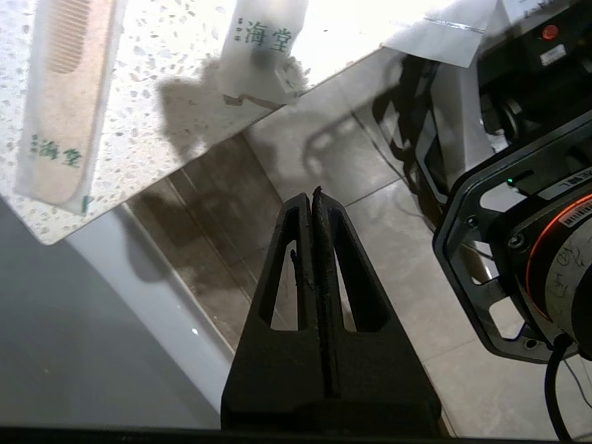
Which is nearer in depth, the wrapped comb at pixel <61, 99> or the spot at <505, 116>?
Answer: The wrapped comb at pixel <61, 99> is closer.
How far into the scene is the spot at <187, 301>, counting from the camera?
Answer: Roughly 50.2 cm.
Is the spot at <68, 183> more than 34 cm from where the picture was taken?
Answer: No
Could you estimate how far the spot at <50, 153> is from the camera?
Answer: Its depth is about 19.3 cm.
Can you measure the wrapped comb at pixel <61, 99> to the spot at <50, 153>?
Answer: My estimate is 2.7 cm.
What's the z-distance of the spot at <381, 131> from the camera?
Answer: I'd say 102.8 cm.
